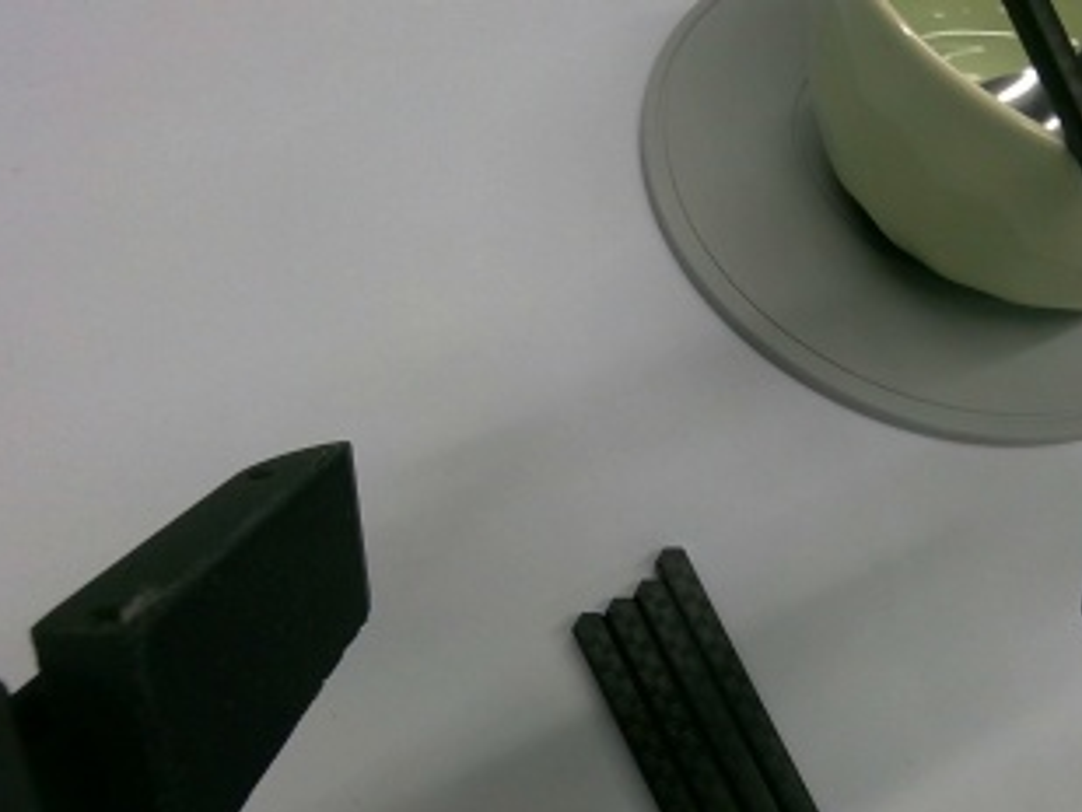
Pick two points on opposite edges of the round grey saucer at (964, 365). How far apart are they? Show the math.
Physical size ~ 13.5 cm
Opposite edges: (660, 66), (1073, 440)
Apparent size = sqrt((1073 - 660)**2 + (440 - 66)**2) = 557 px
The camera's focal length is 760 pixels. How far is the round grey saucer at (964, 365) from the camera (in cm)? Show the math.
Depth = focal length * physical size / apparent size = 760 * 13.5 / 557 = 18.4 cm
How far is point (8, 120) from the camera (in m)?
0.177
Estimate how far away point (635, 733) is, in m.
0.133
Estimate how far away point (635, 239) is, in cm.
17.9
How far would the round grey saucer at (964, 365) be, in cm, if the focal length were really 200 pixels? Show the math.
Depth = focal length * physical size / apparent size = 200 * 13.5 / 557 = 4.8 cm
